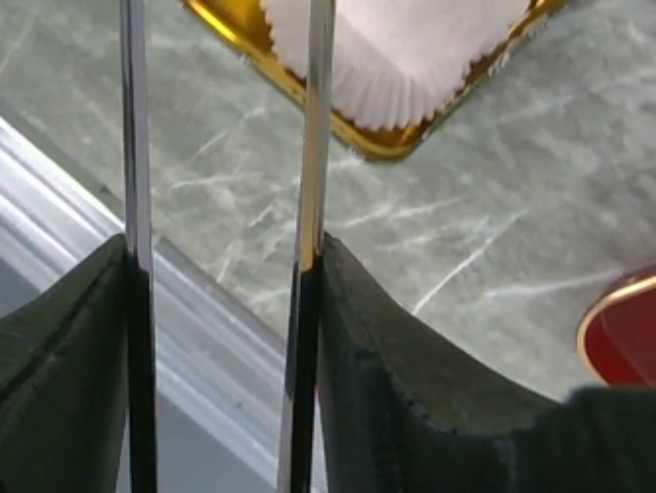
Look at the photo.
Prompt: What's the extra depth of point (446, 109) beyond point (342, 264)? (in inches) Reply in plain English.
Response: In this image, point (446, 109) is behind point (342, 264) by roughly 5.5 inches.

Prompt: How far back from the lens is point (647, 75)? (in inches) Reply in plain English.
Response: Point (647, 75) has a depth from the camera of 10.8 inches.

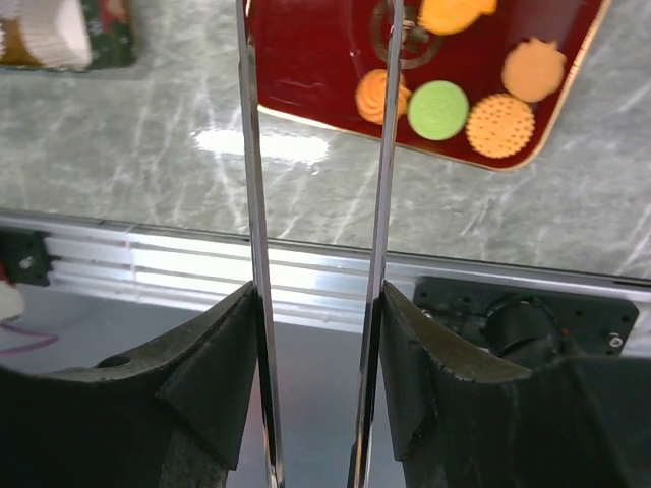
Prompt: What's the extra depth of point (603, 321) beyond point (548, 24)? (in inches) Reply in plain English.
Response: In this image, point (603, 321) is behind point (548, 24) by roughly 3.3 inches.

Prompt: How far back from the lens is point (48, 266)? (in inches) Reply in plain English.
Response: Point (48, 266) has a depth from the camera of 17.8 inches.

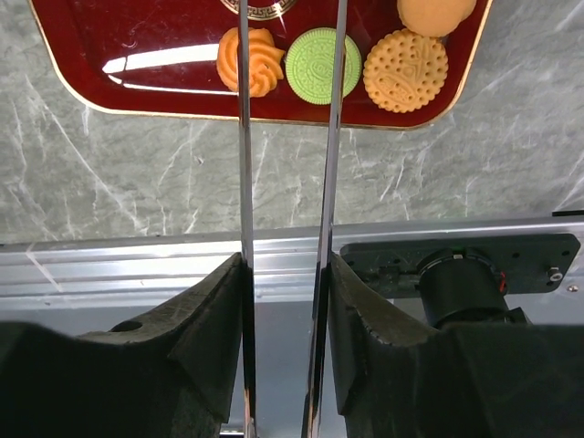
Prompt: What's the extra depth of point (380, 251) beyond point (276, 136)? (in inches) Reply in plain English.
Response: In this image, point (380, 251) is behind point (276, 136) by roughly 2.4 inches.

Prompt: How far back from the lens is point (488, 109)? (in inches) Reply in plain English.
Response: Point (488, 109) has a depth from the camera of 9.3 inches.

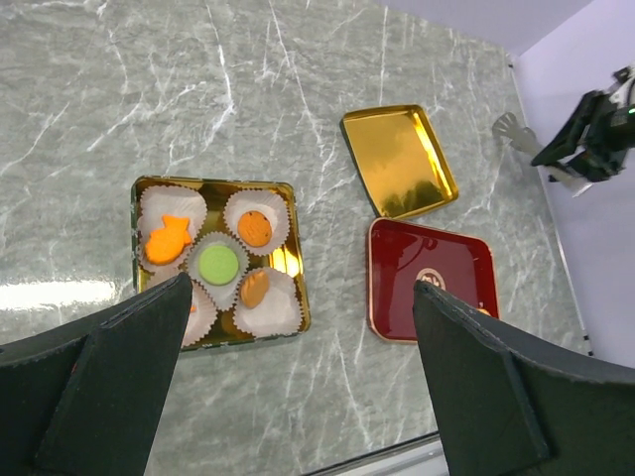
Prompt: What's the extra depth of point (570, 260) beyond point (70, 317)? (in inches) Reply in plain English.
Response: In this image, point (570, 260) is behind point (70, 317) by roughly 16.7 inches.

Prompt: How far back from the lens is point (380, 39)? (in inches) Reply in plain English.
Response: Point (380, 39) has a depth from the camera of 26.2 inches.

